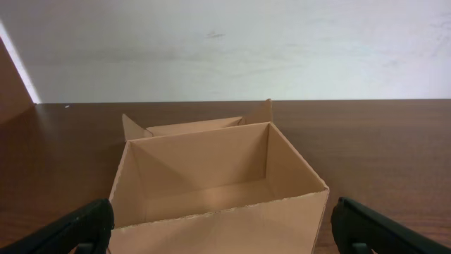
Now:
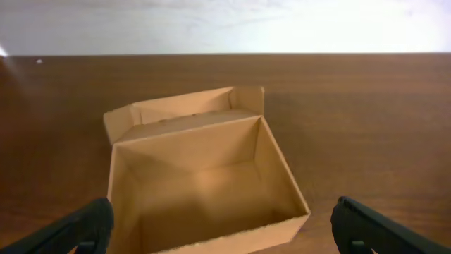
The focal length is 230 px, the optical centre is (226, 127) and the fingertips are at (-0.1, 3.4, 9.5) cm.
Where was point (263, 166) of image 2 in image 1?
[275, 177]
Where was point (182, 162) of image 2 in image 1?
[191, 172]
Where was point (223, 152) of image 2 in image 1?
[234, 163]
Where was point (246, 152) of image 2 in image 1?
[257, 169]
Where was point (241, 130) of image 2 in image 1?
[251, 136]
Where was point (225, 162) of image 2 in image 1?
[235, 179]
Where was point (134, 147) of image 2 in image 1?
[146, 146]
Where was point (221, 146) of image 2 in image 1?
[232, 155]
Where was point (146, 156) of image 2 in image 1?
[156, 158]
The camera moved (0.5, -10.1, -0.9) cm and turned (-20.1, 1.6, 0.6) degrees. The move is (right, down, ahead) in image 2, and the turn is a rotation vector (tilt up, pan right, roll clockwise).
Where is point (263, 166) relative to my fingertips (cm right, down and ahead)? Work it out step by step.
Match in image 1: (275, 177)
Lens distortion: small
Without the rotation = (275, 177) rotated by (20.1, -1.6, -0.6) degrees = (268, 95)
Disparity in y = 95 − 166 = -71 px
Pixels from centre = 95 − 127 = -32 px
Depth = (focal length × move down − pixels from centre × move ahead) / disparity = (230 × (-10.1) − (-32) × (-0.9)) / (-71) = (-2323 − 28.8) / (-71) = -2351.8 / (-71) = 33.1 cm
Right of the camera = (x − centre x) × depth / focal length = (263 − 226) × 33.1 / 230 = 5.3 cm
Down from the camera = (y − centre y) × depth / focal length = (166 − 127) × 33.1 / 230 = 5.6 cm
From the fingertips = (right, down, depth) − fingertips = (5.3, 5.6, 33.1) − (-0.1, 3.4, 9.5) = (5.4, 2.2, 23.6) cm
Between the fingers? no
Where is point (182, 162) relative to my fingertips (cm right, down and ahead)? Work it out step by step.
Match in image 1: (191, 172)
Lens distortion: small
Without the rotation = (191, 172) rotated by (20.1, -1.6, -0.6) degrees = (185, 91)
Disparity in y = 91 − 162 = -71 px
Pixels from centre = 91 − 127 = -36 px
Depth = (focal length × move down − pixels from centre × move ahead) / disparity = (230 × (-10.1) − (-36) × (-0.9)) / (-71) = (-2323 − 32.4) / (-71) = -2355.4 / (-71) = 33.2 cm
Right of the camera = (x − centre x) × depth / focal length = (182 − 226) × 33.2 / 230 = -6.4 cm
Down from the camera = (y − centre y) × depth / focal length = (162 − 127) × 33.2 / 230 = 5.1 cm
From the fingertips = (right, down, depth) − fingertips = (-6.4, 5.1, 33.2) − (-0.1, 3.4, 9.5) = (-6.3, 1.7, 23.7) cm
Between the fingers? no
